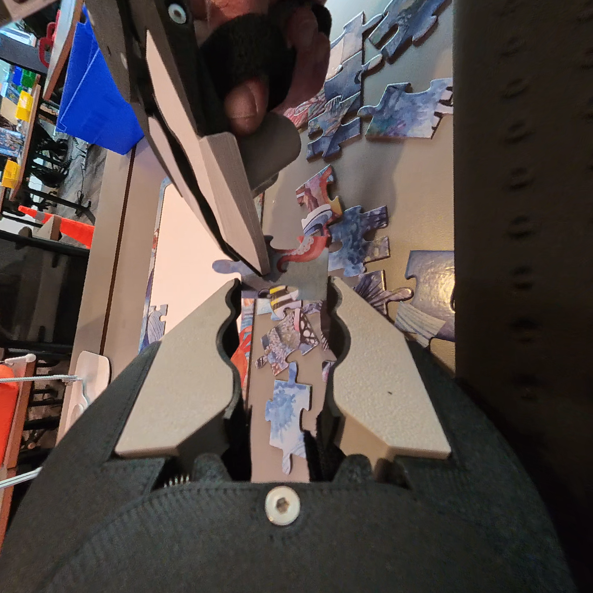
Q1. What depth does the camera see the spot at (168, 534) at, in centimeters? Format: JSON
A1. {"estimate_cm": 4.3}

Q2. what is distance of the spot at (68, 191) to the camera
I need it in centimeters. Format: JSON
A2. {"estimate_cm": 465.7}

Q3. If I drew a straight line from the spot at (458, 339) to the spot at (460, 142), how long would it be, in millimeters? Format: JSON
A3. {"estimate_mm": 101}

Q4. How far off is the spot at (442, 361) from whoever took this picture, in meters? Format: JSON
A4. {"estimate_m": 0.147}

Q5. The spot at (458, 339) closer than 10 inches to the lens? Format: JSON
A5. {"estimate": true}

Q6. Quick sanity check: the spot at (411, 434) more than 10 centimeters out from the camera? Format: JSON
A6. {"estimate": false}

